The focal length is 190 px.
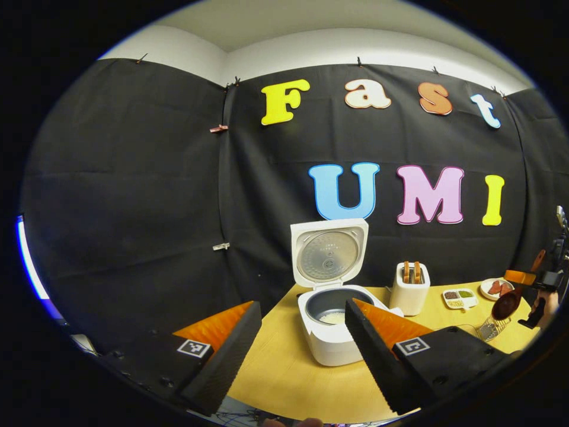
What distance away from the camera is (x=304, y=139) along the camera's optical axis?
87.5 cm

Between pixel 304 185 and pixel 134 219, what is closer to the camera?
pixel 134 219

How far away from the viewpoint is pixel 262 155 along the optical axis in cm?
96.1

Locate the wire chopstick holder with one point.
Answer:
(491, 328)

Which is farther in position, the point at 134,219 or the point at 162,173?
the point at 162,173

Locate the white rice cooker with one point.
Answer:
(333, 337)

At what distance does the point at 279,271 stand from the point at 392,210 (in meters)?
0.688

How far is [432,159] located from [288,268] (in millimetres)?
969

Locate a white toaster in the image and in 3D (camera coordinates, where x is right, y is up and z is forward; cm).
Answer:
[411,287], at (41.7, -28.0, 48.4)

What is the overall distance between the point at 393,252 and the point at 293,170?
0.666m

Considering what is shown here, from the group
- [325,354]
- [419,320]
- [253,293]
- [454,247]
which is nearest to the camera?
[325,354]

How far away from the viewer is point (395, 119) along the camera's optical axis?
2.274ft

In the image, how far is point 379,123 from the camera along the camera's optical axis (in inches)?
28.68

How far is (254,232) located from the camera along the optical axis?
1024 mm

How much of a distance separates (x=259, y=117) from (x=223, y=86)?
1.662 feet

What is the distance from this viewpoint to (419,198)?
2.295ft

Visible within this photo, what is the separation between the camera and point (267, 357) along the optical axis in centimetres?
39.9

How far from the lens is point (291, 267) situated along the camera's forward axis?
0.981m

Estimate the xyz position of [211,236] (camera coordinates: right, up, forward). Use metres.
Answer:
(-0.384, -0.137, 0.935)

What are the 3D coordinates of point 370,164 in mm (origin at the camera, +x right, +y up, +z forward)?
(389, 256, 775)

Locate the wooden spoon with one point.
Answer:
(507, 306)
